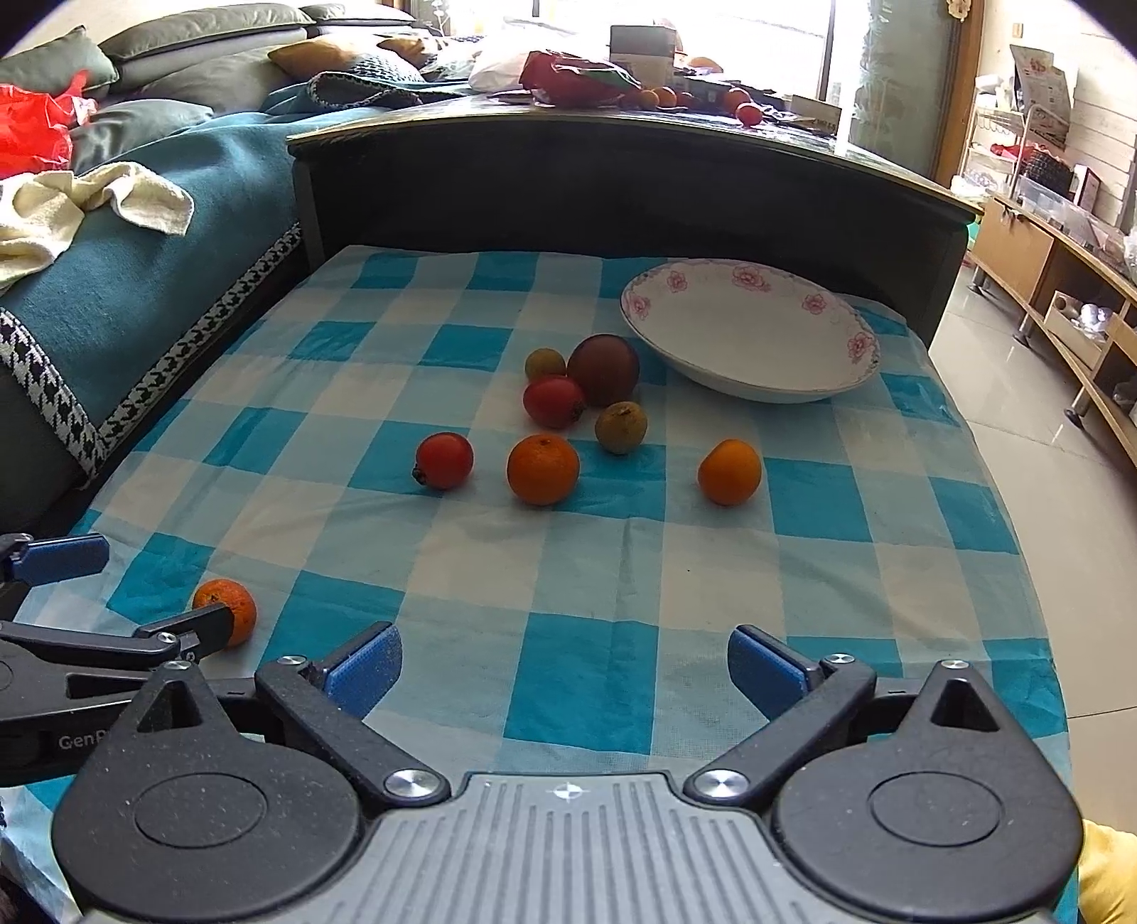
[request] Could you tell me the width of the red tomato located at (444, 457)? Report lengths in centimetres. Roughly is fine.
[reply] approximately 3 centimetres
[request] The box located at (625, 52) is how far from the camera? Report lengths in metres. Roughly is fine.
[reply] approximately 0.51 metres
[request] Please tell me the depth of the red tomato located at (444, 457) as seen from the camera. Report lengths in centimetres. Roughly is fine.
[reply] approximately 25 centimetres
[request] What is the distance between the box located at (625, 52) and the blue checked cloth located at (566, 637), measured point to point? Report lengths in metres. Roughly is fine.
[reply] approximately 0.72 metres
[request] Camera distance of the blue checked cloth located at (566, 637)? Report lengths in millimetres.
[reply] approximately 205 millimetres
